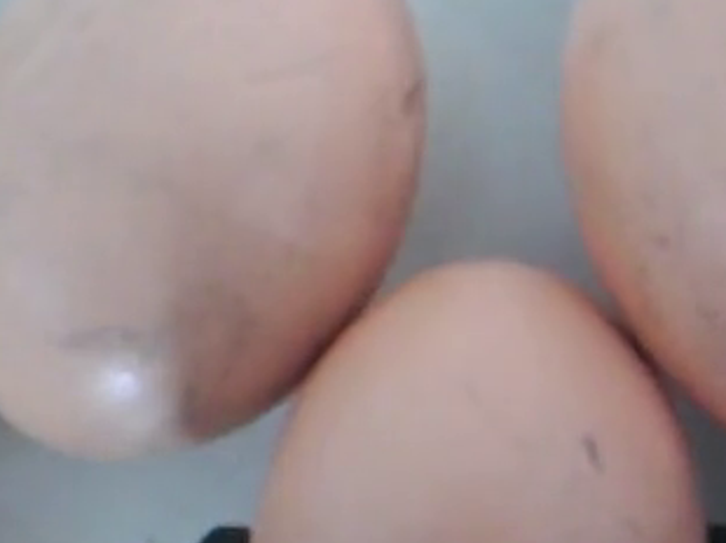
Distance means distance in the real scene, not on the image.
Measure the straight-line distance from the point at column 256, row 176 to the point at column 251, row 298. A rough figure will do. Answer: 0.01 meters
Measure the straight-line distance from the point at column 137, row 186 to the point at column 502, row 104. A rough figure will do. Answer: 0.06 meters
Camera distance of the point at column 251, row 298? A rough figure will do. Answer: 0.10 meters
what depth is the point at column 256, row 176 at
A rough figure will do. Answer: 0.09 meters
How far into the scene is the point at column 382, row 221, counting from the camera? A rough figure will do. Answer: 0.10 meters
